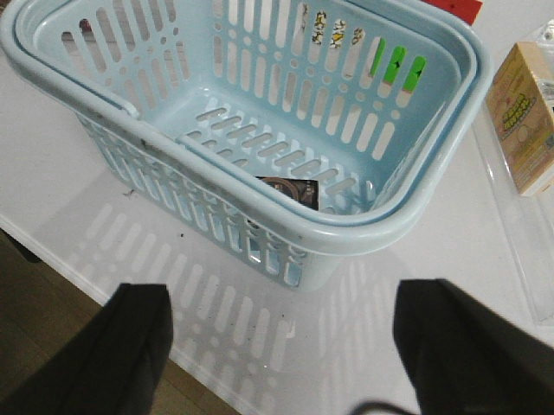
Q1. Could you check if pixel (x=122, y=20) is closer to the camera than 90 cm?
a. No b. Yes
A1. b.

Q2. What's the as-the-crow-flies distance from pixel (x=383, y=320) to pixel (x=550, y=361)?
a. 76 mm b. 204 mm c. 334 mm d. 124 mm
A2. c.

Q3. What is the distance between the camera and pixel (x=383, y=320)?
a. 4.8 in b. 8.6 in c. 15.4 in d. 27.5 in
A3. c.

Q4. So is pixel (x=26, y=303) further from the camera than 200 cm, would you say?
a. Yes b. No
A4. b.

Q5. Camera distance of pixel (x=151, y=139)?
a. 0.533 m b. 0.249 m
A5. b.

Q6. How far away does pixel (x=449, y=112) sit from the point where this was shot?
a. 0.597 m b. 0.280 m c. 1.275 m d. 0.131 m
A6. b.

